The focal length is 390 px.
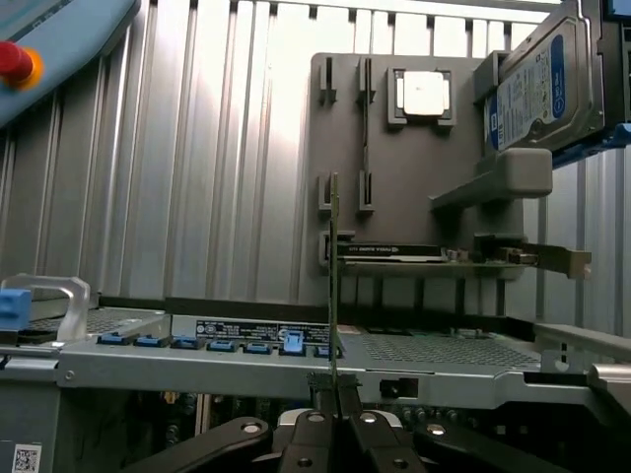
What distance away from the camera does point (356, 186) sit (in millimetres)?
364

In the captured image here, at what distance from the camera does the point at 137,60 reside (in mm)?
376

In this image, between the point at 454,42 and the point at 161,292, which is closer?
the point at 161,292

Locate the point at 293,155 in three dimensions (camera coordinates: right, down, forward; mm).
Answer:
(-21, -83, 374)

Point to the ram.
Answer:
(332, 277)

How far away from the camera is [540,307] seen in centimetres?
37.8

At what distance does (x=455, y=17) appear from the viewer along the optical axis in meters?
0.393

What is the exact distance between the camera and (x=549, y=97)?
269 mm

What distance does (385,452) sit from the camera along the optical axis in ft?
0.266

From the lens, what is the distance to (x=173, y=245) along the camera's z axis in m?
0.364

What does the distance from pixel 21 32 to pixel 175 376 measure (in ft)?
1.134

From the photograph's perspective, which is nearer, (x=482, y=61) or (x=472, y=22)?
(x=482, y=61)

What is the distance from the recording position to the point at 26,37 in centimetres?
33.4

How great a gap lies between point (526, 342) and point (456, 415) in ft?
0.294

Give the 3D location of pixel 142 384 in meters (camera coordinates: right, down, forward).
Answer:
(-0.087, 0.072, 0.194)

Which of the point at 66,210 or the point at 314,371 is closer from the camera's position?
the point at 314,371

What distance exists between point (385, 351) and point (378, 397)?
0.054 m

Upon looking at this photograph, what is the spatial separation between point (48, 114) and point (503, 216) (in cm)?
44.6
